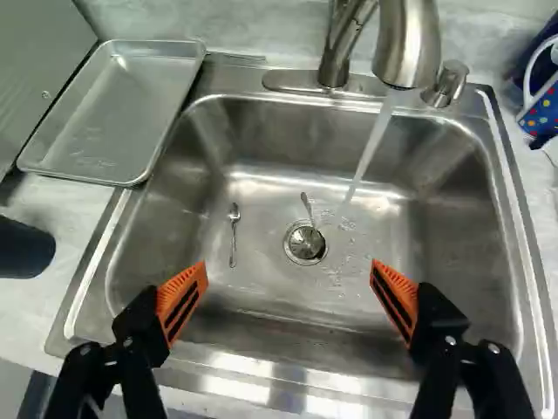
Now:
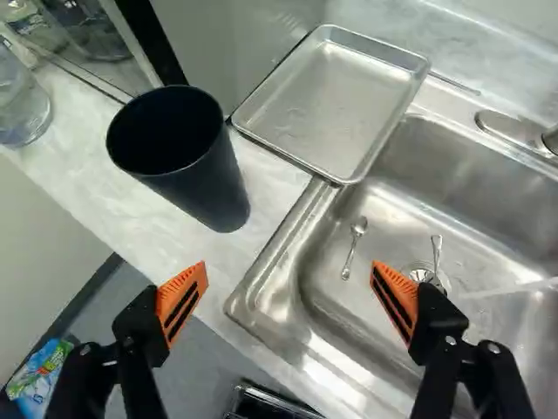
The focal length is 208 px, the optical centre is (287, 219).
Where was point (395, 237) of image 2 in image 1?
[268, 210]
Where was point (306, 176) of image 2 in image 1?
[108, 190]
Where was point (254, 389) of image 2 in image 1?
hidden
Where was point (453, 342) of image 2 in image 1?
on the gripper
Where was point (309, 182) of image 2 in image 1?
[112, 194]
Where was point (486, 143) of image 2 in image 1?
[273, 99]
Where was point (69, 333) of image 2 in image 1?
out of view
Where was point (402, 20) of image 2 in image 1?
[165, 16]
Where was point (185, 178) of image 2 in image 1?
out of view
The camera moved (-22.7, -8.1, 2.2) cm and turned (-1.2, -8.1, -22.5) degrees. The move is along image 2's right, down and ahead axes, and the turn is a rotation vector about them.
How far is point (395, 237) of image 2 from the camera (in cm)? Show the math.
Same point in image 1: (268, 210)
Lens distortion: small
With the camera's turn undone = (268, 210) rotated by (1.2, 8.1, 22.5) degrees = (302, 205)
Shift in x = 302 - 395 = -93 px
Pixels from centre = 302 - 287 = 15 px
Depth = (focal length × move right - pixels from centre × move ahead) / shift = (208 × (-22.7) - 15 × 2.2) / (-93) = (-4721.6 - 33) / (-93) = -4754.6 / (-93) = 51.1 cm
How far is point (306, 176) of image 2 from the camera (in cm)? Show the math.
Same point in image 1: (108, 190)
Lens distortion: small
With the camera's turn undone = (108, 190) rotated by (1.2, 8.1, 22.5) degrees = (175, 134)
Shift in x = 175 - 306 = -131 px
Pixels from centre = 175 - 287 = -112 px
Depth = (focal length × move right - pixels from centre × move ahead) / shift = (208 × (-22.7) - (-112) × 2.2) / (-131) = (-4721.6 - (-246.4)) / (-131) = -4475.2 / (-131) = 34.2 cm
